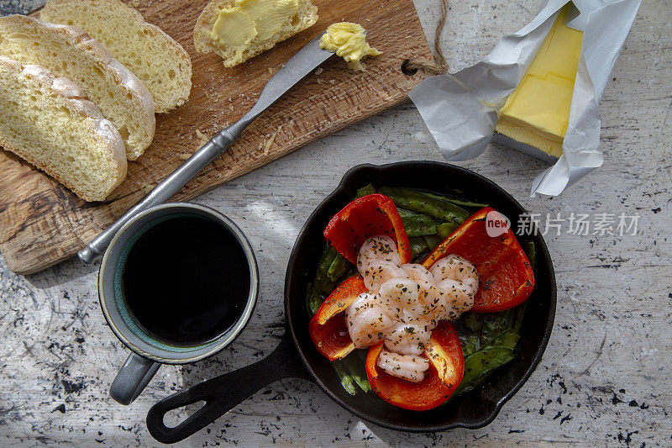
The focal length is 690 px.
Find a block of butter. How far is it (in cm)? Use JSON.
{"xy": [545, 92], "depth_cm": 44.4}
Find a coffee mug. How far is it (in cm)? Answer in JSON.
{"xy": [128, 320], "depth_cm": 39.2}
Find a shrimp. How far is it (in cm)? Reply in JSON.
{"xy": [456, 283], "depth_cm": 41.6}
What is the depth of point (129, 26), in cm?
46.4
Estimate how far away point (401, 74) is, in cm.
47.1
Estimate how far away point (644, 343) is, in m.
0.485
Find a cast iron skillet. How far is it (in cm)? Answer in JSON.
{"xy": [318, 366], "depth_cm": 43.0}
